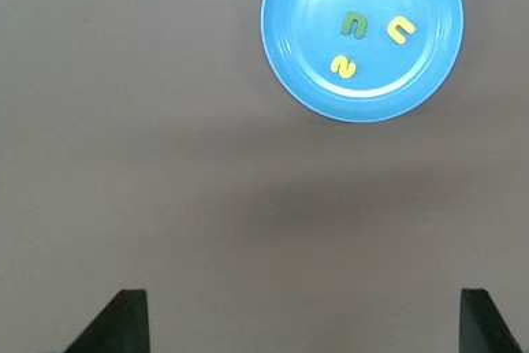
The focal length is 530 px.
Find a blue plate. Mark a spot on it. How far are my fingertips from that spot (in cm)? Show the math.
Where the fingertips would meet: pixel (305, 300), depth: about 16.4 cm
Blue plate: pixel (360, 4), depth: about 53.1 cm
Ahead = object depth - fingertip depth = 53.1 - 16.4 = 36.7 cm
Right of the fingertips: about 3.1 cm
Down from the fingertips: about -15.8 cm
Distance = sqrt(ahead^2 + right^2 + down^2) = sqrt(36.7^2 + 3.1^2 + (-15.8)^2) = 40.1 cm
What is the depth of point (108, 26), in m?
0.538
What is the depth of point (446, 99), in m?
0.556
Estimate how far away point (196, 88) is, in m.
0.550
